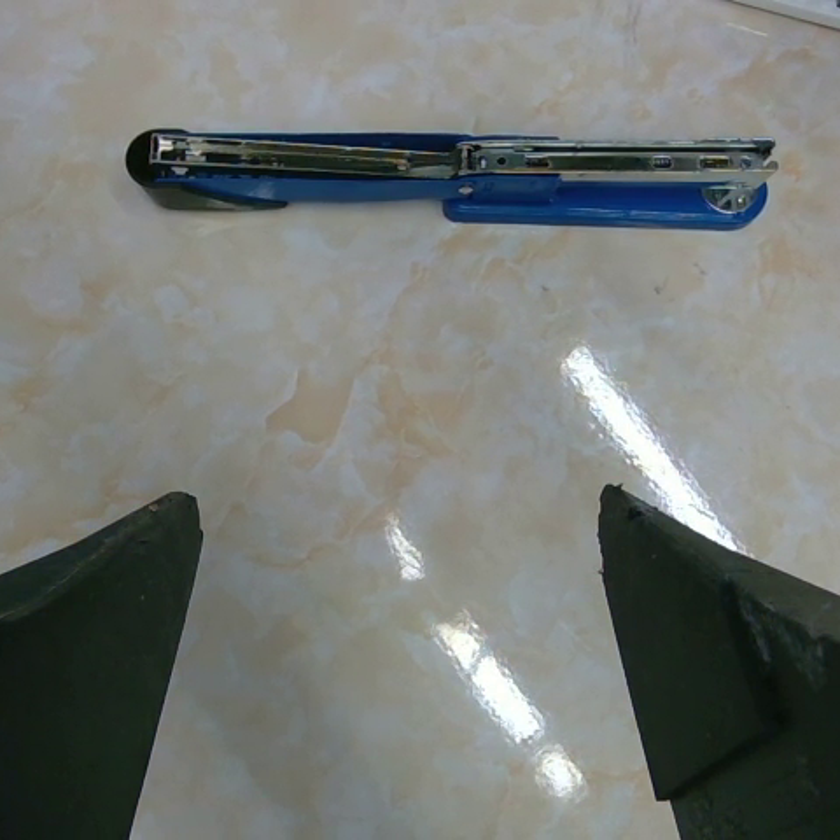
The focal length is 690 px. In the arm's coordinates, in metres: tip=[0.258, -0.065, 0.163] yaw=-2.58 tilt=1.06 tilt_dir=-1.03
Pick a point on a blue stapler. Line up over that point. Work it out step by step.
Blue stapler: pixel (699, 184)
Spot straight below the gripper: (386, 531)
Error right in the picture: about 0.140 m
Error up in the picture: about 0.154 m
Picture right, in the arm's axes = (cos(yaw), sin(yaw)) = (cos(-2.58), sin(-2.58)) = (-0.846, -0.533)
Picture up, in the arm's axes = (-sin(yaw), cos(yaw)) = (0.533, -0.846)
Move = error right * picture right + error up * picture up = 0.140 * (-0.846, -0.533) + 0.154 * (0.533, -0.846) = (-0.036, -0.205) m
Target = tip + move = (0.258, -0.065) + (-0.036, -0.205) = (0.222, -0.270) m
Distance to move = sqrt((-0.036)^2 + (-0.205)^2) = 0.208 m
Already lined up (within 0.02 m)? 0.208 >= 0.02, so no
